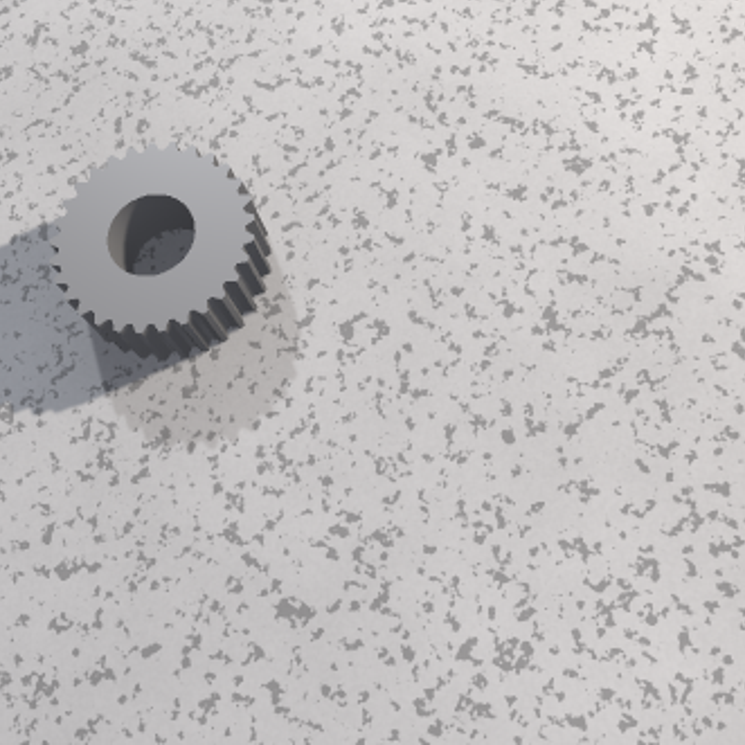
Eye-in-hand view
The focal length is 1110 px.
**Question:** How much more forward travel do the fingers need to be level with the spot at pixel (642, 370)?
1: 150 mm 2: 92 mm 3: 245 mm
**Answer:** 2

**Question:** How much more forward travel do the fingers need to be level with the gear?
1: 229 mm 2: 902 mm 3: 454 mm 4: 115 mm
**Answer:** 4

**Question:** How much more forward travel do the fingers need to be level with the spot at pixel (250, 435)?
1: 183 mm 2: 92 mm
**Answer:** 2

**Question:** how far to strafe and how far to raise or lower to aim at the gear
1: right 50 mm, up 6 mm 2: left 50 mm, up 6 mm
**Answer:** 2

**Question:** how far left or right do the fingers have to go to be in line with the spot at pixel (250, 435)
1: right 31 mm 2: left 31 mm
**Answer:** 2

